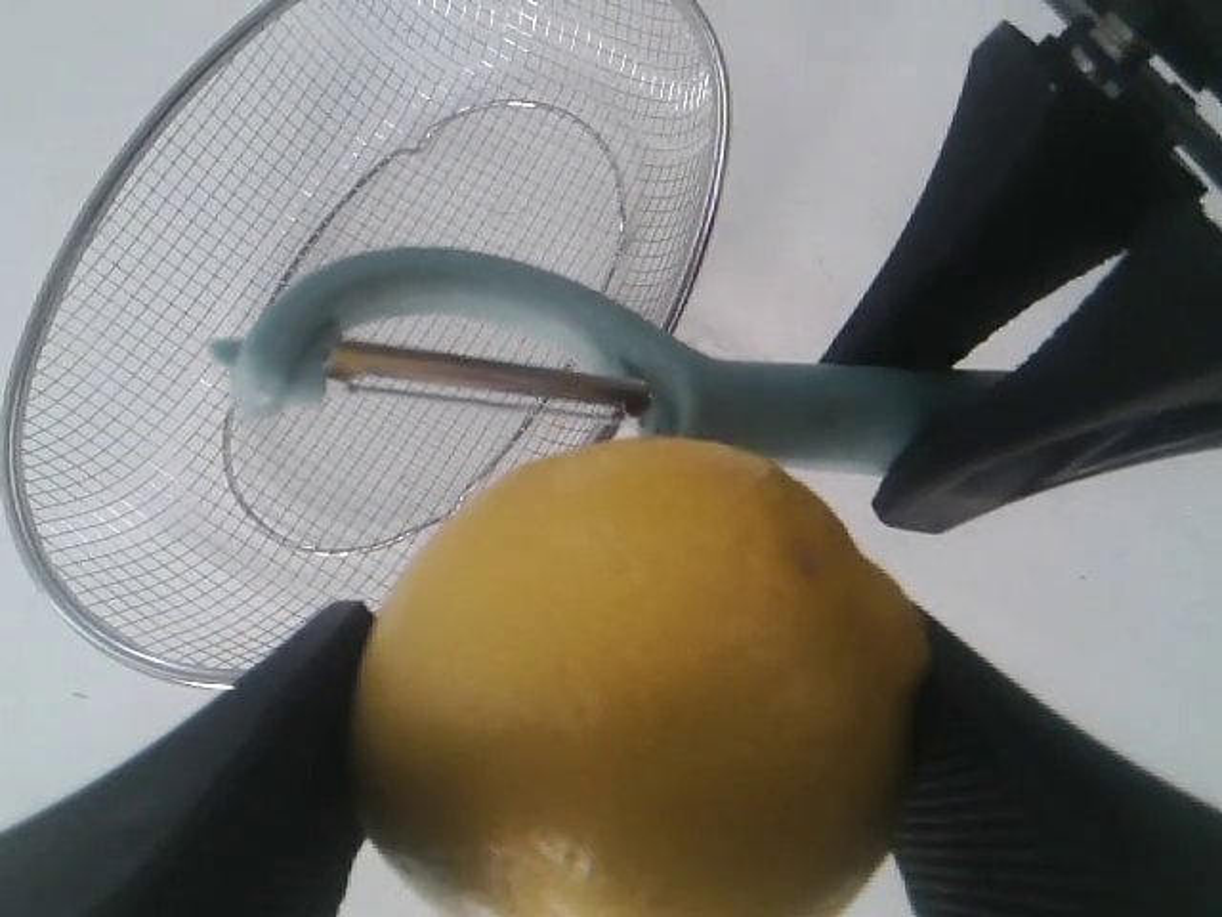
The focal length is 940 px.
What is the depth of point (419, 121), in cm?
41.2
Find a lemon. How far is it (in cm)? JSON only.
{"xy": [642, 669], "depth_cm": 9.0}
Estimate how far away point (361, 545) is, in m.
0.365
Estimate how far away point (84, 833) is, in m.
0.073
